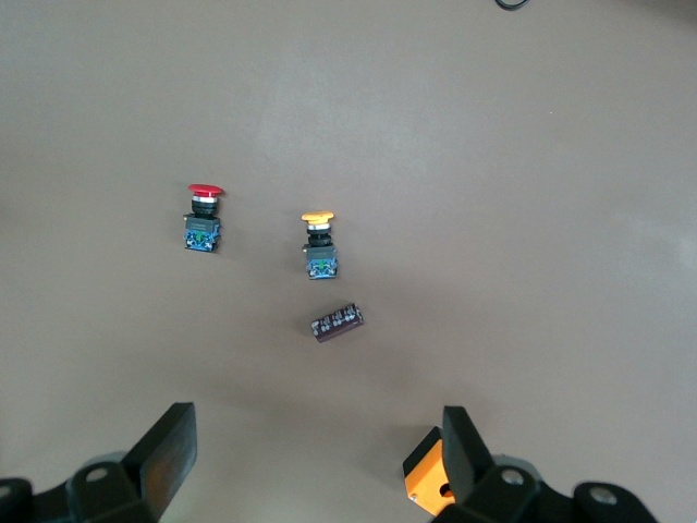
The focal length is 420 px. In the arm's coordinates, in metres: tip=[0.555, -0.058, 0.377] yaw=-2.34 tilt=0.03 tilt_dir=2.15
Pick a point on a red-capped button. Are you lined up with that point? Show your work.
Red-capped button: pixel (209, 191)
Going straight down, the gripper lands at: (341, 266)
Offset right in the image ≈ -0.154 m
Offset up in the image ≈ 0.097 m
Image right, in the arm's axes = (cos(yaw), sin(yaw)) = (cos(-2.34), sin(-2.34)) = (-0.696, -0.718)
Image up, in the arm's axes = (-sin(yaw), cos(yaw)) = (0.718, -0.696)
Move = offset right · image right + offset up · image up = -0.154 · (-0.696, -0.718) + 0.097 · (0.718, -0.696) = (0.177, 0.043) m
Target = tip + move = (0.555, -0.058) + (0.177, 0.043) = (0.732, -0.015) m
Length of the move = √(0.177² + 0.043²) = 0.182 m
Lined up (within 0.02 m)? 0.182 ≥ 0.02, so no
